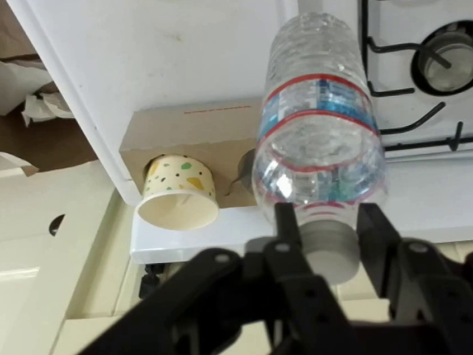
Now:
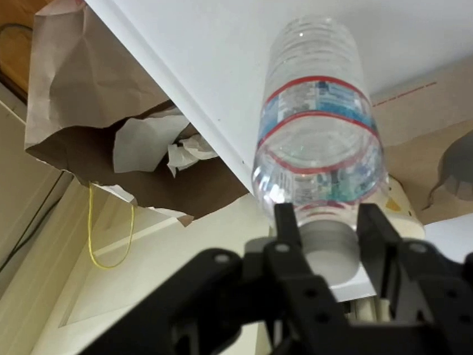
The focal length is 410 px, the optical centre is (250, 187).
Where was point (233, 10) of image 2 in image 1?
[111, 4]
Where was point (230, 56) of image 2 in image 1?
[101, 38]
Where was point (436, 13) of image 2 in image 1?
[259, 59]
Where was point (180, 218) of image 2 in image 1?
[23, 167]
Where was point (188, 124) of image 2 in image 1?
[51, 81]
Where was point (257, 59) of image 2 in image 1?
[124, 48]
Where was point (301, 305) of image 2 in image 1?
on the gripper
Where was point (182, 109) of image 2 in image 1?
[49, 71]
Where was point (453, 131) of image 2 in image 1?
[249, 143]
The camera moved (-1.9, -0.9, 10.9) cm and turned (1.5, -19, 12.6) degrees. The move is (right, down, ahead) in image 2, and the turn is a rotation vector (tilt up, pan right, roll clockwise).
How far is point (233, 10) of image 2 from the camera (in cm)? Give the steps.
Match in image 1: (111, 4)
Lens distortion: small
Corrected for the turn = (111, 4) rotated by (-1.5, 19, -12.6) degrees = (219, 46)
Parallax in y = 46 − 10 = 36 px
Pixels from centre = 46 − 187 = -141 px
Depth = (focal length × move down − pixels from centre × move ahead) / parallax = (410 × (-0.9) − (-141) × 10.9) / 36 = (-369 − (-1536.9)) / 36 = 1167.9 / 36 = 32.4 cm
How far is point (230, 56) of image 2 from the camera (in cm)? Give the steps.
Match in image 1: (101, 38)
Lens distortion: small
Corrected for the turn = (101, 38) rotated by (-1.5, 19, -12.6) degrees = (218, 79)
Parallax in y = 79 − 56 = 23 px
Pixels from centre = 79 − 187 = -108 px
Depth = (focal length × move down − pixels from centre × move ahead) / parallax = (410 × (-0.9) − (-108) × 10.9) / 23 = (-369 − (-1177.2)) / 23 = 808.2 / 23 = 35.1 cm
